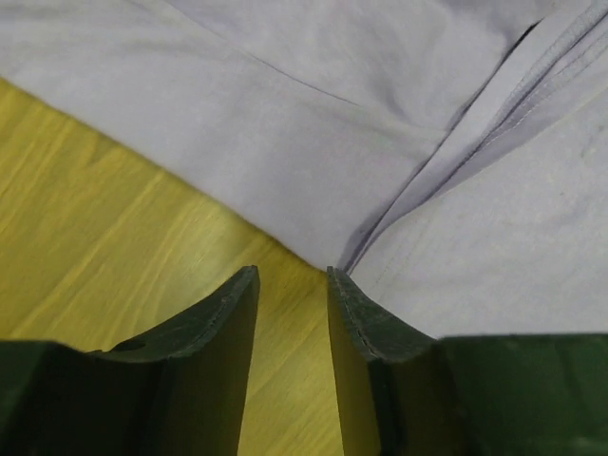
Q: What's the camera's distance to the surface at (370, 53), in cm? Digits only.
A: 18.3
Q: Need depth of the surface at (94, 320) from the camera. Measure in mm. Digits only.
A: 193
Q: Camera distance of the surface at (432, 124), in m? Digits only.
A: 0.189
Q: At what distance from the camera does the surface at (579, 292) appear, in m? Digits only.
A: 0.205
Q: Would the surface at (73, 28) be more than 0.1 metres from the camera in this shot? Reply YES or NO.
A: YES
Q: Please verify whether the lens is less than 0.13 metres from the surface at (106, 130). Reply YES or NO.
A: NO
